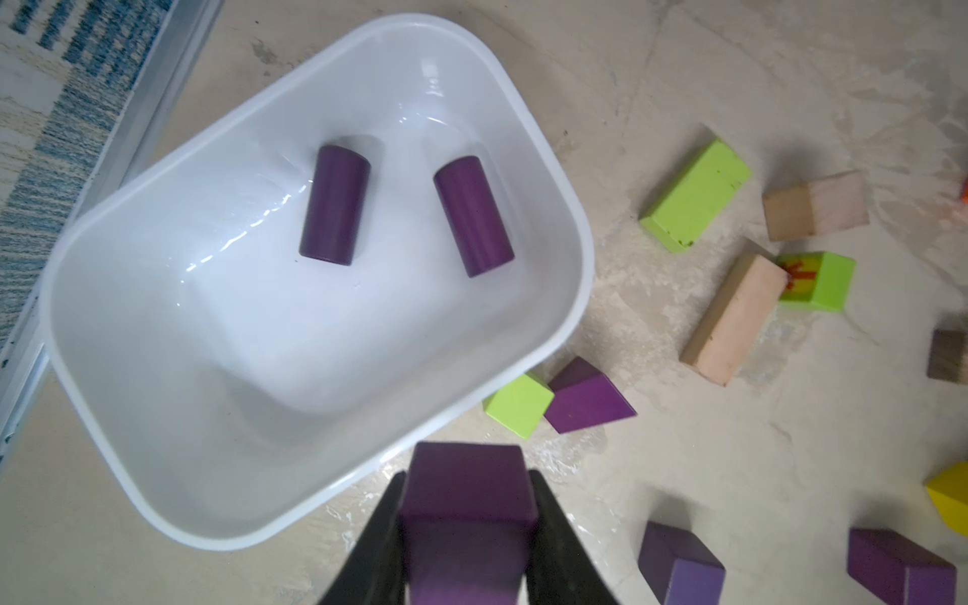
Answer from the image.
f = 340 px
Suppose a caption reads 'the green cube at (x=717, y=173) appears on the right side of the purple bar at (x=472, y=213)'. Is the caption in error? no
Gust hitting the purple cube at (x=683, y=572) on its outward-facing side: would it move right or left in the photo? left
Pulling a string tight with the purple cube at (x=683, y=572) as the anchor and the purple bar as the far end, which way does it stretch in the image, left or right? left
